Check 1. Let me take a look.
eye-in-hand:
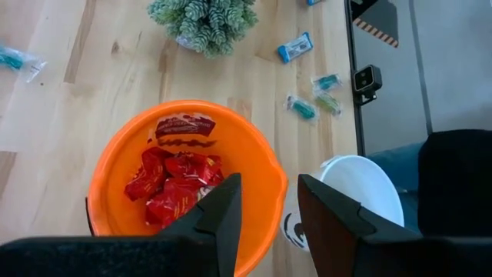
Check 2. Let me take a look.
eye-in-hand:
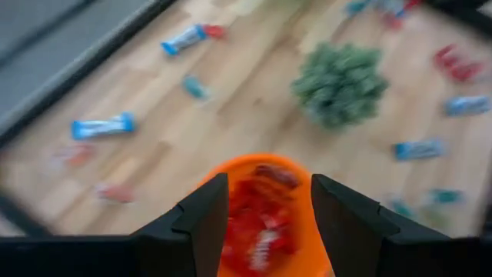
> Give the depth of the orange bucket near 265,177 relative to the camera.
~13.2 inches
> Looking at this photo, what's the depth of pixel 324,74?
~14.5 inches
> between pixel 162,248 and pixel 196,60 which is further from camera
pixel 196,60
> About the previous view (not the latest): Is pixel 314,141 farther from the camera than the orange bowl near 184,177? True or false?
true
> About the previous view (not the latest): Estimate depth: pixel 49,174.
~11.1 inches
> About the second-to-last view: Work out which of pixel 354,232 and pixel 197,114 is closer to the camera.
pixel 354,232
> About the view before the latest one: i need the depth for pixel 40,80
~11.9 inches
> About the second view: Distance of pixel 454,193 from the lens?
~17.7 inches
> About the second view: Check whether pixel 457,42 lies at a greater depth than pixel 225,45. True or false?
true
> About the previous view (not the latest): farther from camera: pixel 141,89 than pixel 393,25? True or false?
false
